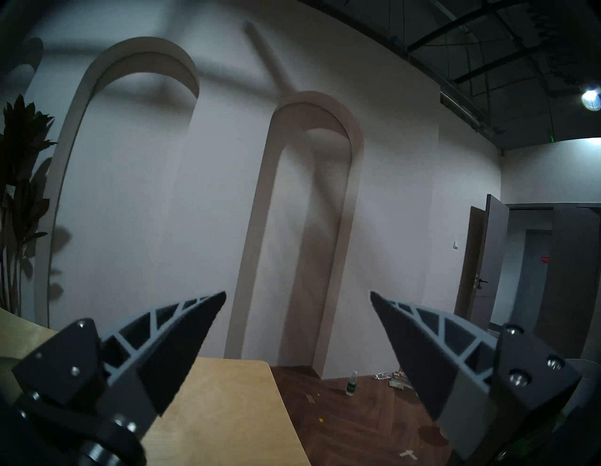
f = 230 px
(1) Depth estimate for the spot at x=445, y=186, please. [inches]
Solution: About 96.5 in
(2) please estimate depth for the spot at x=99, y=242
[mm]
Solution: About 1325 mm
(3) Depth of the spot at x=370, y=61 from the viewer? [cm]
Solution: About 181.8 cm
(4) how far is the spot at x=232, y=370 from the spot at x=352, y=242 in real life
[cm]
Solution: About 144.5 cm
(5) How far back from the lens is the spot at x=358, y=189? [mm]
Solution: About 1797 mm
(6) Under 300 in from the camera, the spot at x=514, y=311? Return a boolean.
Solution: True
